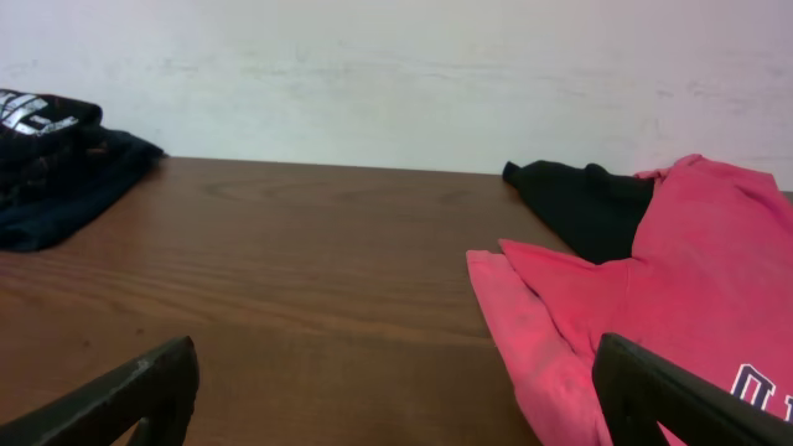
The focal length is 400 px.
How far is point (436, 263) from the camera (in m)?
0.416
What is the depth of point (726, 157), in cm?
54.7
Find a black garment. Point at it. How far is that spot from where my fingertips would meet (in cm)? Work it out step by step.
Where the fingertips would meet: at (391, 368), depth: about 9.5 cm
Black garment: at (587, 202), depth: about 50.2 cm
Ahead = object depth - fingertip depth = 50.2 - 9.5 = 40.7 cm
Right of the fingertips: about 24.5 cm
Down from the fingertips: about -5.8 cm
Total distance = sqrt(ahead^2 + right^2 + down^2) = sqrt(40.7^2 + 24.5^2 + (-5.8)^2) = 47.9 cm
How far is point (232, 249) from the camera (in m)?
0.436
